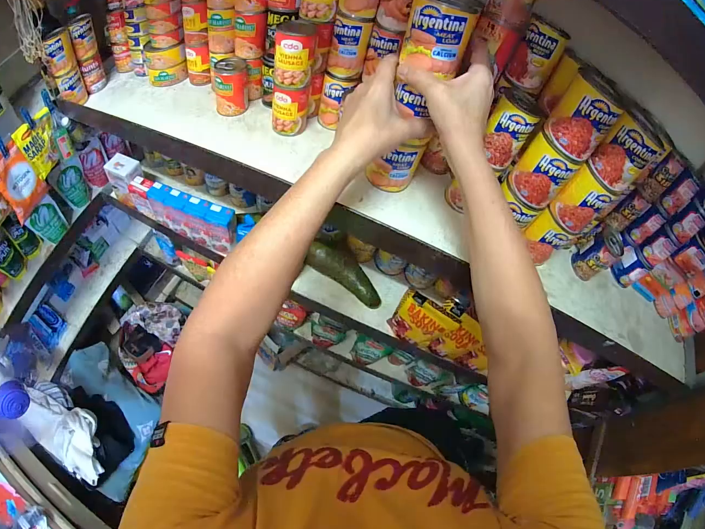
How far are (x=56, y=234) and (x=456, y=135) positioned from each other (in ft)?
2.79

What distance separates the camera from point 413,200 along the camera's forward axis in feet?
1.52

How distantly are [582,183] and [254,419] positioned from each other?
131.5 centimetres

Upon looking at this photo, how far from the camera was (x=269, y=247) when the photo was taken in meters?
0.28

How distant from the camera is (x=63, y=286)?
78.5cm

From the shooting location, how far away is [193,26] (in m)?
0.40

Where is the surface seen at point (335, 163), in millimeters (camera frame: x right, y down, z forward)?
(-15, -93, 298)

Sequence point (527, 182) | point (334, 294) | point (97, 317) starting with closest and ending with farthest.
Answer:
point (527, 182) < point (334, 294) < point (97, 317)

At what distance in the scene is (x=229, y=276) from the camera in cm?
27.5

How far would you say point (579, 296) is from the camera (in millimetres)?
445

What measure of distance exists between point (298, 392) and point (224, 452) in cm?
114.8

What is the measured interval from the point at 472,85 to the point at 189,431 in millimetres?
372

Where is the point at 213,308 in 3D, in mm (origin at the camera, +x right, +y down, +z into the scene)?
(-117, 38, 265)

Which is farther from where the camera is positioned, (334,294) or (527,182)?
(334,294)

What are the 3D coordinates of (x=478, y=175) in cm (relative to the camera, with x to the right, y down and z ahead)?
(11.6, -8.0, 28.2)

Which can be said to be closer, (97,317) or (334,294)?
(334,294)

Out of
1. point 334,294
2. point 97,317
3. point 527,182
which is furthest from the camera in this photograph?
point 97,317

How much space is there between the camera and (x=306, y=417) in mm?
1218

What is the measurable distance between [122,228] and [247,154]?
850 mm

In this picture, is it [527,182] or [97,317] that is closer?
[527,182]

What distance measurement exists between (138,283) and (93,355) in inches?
16.22

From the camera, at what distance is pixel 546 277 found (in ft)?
1.46

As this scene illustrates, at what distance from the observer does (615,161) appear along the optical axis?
27.1cm
